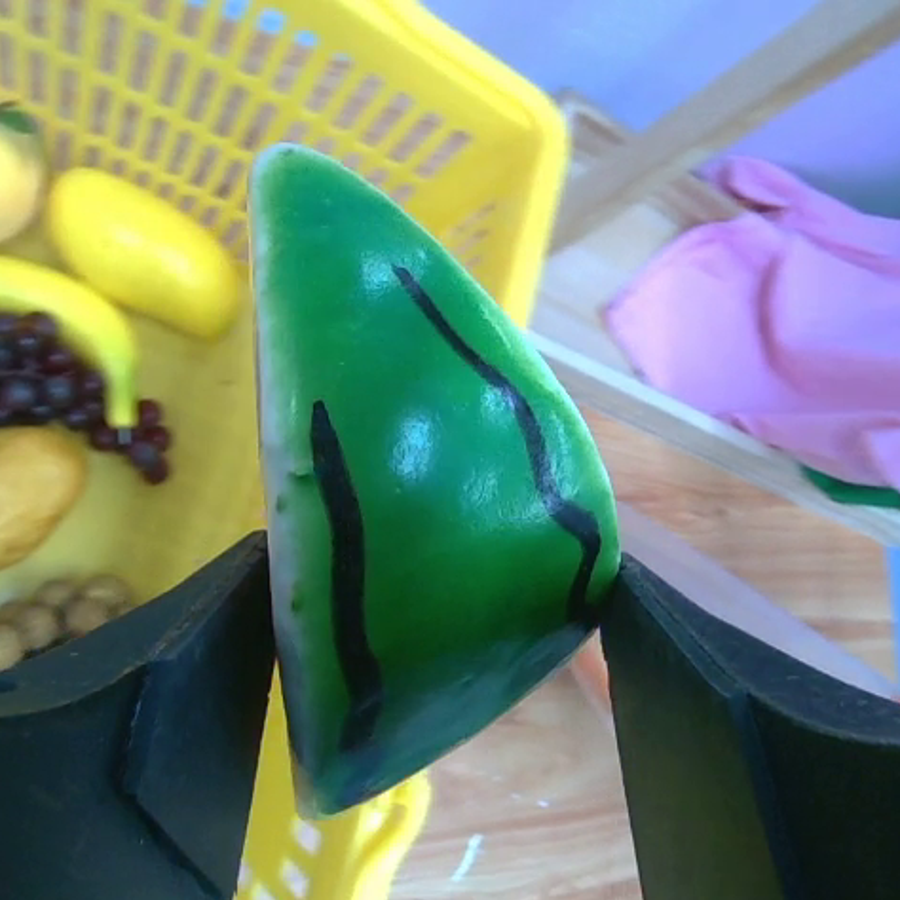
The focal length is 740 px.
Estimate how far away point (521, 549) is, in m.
0.112
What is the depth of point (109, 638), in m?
0.090
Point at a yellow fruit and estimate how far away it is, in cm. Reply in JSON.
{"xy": [145, 255], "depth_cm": 41.8}
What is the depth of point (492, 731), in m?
0.546
